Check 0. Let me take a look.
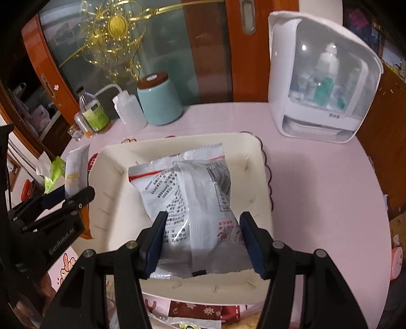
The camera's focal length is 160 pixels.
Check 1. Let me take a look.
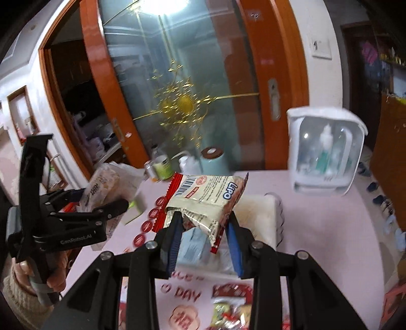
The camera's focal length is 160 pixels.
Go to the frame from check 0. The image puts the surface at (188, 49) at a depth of 33.8 cm.
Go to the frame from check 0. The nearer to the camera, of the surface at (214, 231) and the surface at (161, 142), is the surface at (214, 231).
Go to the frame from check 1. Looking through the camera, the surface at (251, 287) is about 30.0 cm away.
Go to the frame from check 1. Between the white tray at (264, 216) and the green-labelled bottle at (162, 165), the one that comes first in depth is the white tray.
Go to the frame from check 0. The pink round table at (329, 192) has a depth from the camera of 24.8 cm.
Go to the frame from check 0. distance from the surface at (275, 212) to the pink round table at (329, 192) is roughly 14.5 cm
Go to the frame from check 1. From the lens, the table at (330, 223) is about 35.5 cm away.
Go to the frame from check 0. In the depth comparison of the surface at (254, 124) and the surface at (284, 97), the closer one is the surface at (284, 97).
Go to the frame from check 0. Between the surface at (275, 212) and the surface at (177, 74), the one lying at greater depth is the surface at (177, 74).
